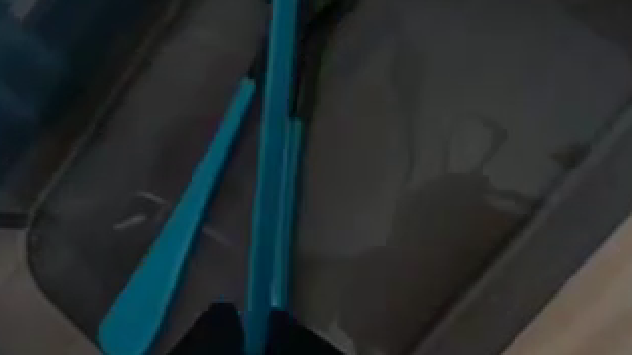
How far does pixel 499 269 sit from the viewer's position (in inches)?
7.31

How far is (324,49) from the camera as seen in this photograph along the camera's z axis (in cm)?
19.8

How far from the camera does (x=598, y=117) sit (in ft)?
0.605

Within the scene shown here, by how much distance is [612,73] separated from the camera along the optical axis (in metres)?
0.185

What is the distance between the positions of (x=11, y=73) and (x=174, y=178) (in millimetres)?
59

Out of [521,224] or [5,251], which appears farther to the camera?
[5,251]

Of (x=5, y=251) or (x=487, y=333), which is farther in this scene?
(x=5, y=251)

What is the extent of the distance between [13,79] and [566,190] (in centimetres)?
15.9

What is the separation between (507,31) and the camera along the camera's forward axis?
190 millimetres

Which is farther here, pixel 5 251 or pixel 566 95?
pixel 5 251

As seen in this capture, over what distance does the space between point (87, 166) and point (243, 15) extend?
6.9 cm

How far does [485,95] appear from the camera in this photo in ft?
0.621

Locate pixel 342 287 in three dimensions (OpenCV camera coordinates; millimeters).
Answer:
(7, 32, 191)

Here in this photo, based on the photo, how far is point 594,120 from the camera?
0.605ft

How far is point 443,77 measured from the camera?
0.191m

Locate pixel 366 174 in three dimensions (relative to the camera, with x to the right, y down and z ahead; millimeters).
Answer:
(13, -1, 193)

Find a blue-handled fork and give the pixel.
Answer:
(273, 122)

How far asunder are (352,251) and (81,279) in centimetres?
8.8
